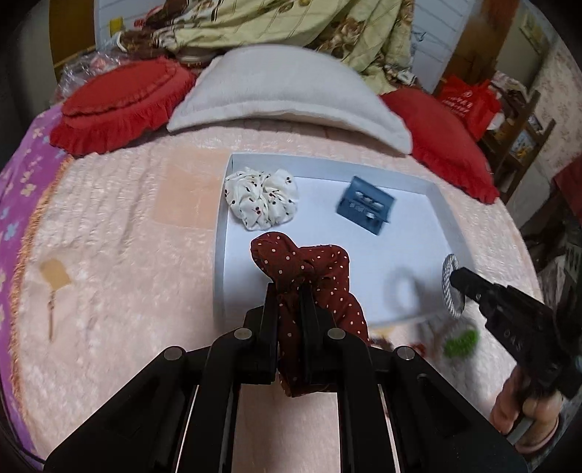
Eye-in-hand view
[request] What's the depth of the white tray at <221, 232> in this frame, in inches?
[reply] 8.5
[request] distance from camera to the pink bedspread at <124, 254>, in inches?
[reply] 7.7
[request] What depth does the camera see the dark red dotted scrunchie at <307, 269> at, in inches?
[reply] 4.9
[request] Under 6 in from the camera, the white pillow at <289, 92>? True or false?
[reply] False
[request] What's the depth to the red cushion at <120, 103>, in inches?
[reply] 9.4
[request] the depth at point <388, 235>, in inches?
[reply] 10.9
